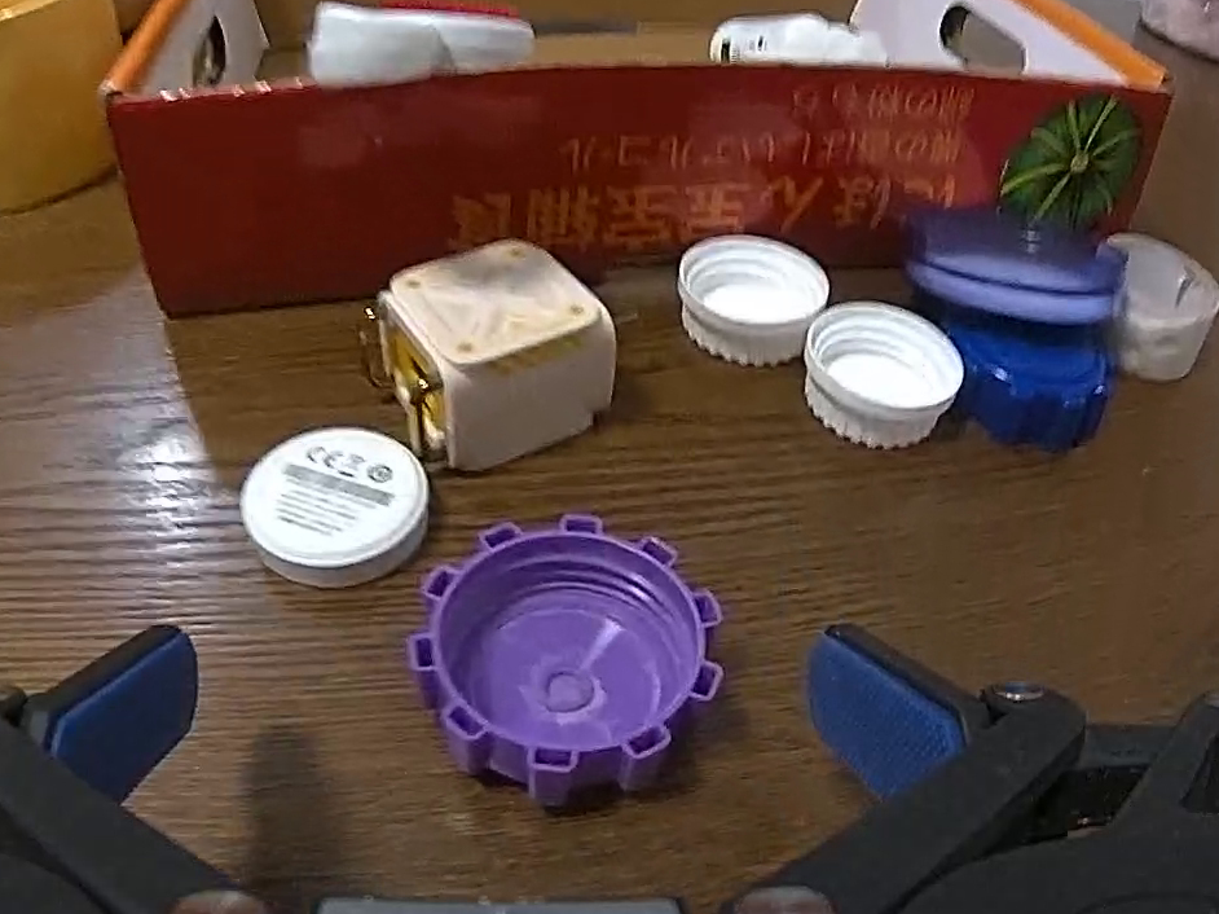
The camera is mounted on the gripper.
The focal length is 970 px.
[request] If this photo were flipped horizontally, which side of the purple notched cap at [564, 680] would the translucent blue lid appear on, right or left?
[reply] Left.
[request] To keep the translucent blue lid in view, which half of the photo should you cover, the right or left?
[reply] Left.
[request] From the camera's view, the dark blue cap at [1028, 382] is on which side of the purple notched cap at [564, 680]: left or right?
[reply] Right.
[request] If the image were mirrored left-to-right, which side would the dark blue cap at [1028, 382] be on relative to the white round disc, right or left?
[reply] Left.
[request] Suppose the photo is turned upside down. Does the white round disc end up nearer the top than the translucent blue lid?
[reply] Yes.
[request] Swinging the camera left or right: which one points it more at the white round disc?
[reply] Left.
